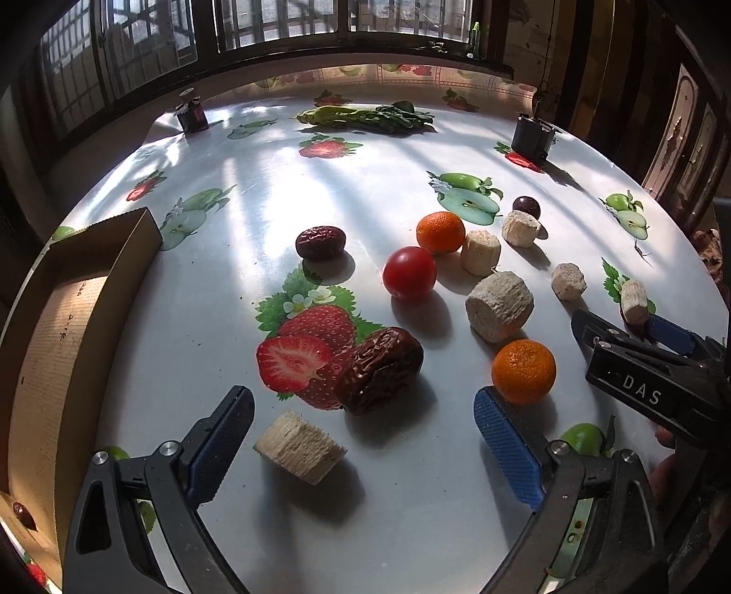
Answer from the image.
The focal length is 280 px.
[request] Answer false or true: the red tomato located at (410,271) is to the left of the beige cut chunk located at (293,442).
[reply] False
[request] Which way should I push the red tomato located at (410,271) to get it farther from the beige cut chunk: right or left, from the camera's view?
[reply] Right
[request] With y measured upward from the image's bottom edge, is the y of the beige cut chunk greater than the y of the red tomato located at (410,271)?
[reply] No
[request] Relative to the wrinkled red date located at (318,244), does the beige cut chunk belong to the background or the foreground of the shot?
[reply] The foreground
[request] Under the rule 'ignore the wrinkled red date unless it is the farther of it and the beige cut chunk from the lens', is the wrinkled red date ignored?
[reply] No
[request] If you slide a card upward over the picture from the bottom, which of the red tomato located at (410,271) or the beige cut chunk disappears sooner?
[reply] The beige cut chunk
